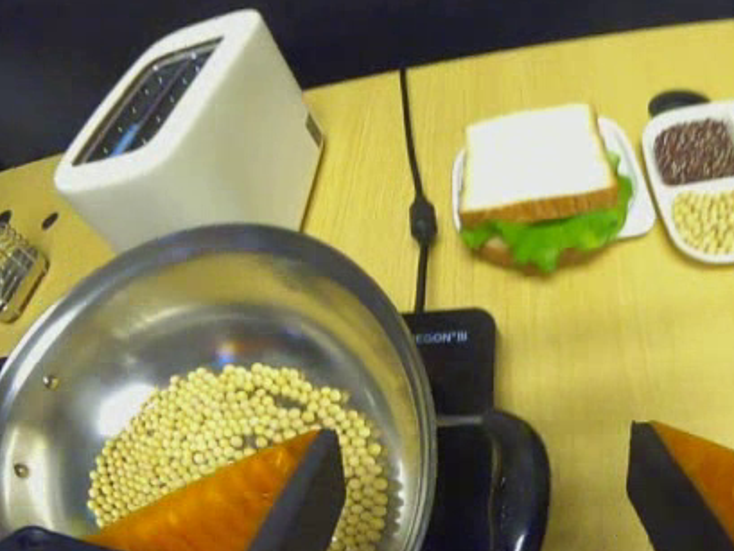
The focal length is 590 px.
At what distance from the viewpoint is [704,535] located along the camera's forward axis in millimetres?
86

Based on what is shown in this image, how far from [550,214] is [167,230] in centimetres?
25.1

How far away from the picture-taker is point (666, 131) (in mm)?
360

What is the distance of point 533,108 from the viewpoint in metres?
0.46

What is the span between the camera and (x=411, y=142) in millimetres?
471

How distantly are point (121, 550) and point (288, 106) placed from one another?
16.84 inches

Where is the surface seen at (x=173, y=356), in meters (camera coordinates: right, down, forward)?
(-0.111, 0.054, 0.315)

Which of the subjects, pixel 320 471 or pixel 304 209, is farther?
pixel 304 209

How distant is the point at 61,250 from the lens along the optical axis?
61.8 centimetres

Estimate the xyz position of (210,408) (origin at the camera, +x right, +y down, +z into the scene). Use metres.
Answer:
(-0.085, 0.081, 0.294)

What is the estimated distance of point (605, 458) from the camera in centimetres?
26.0

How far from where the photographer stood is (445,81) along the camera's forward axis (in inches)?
20.72

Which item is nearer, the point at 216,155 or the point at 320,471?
the point at 320,471

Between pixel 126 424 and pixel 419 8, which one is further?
pixel 419 8

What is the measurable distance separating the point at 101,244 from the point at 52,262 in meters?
0.08

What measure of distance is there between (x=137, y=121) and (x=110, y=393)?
20.7 centimetres

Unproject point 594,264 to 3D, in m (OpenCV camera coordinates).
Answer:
(0.138, -0.005, 0.334)

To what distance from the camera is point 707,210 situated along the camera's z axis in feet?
1.00

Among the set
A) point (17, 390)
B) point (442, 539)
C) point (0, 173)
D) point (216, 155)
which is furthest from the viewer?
point (0, 173)

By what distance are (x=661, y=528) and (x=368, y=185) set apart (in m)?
0.40

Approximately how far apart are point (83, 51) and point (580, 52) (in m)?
0.65

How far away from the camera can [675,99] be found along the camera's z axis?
1.286ft

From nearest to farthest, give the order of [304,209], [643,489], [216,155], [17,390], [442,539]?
1. [643,489]
2. [442,539]
3. [17,390]
4. [216,155]
5. [304,209]
